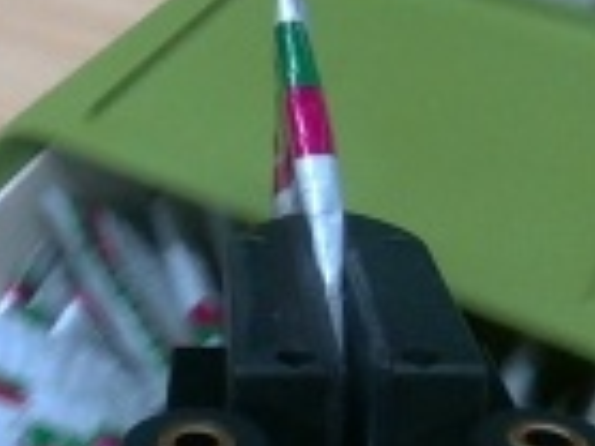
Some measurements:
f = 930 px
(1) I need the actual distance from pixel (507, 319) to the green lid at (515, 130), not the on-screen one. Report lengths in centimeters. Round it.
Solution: 6 cm
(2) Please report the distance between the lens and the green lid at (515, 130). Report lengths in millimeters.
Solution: Approximately 220 mm.
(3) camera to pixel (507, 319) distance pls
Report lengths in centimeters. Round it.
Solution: I'd say 17 cm.
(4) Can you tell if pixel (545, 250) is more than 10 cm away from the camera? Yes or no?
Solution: yes
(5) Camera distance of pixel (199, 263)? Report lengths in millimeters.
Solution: 225 mm.
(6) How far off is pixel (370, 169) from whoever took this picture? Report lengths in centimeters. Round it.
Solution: That's 21 cm.
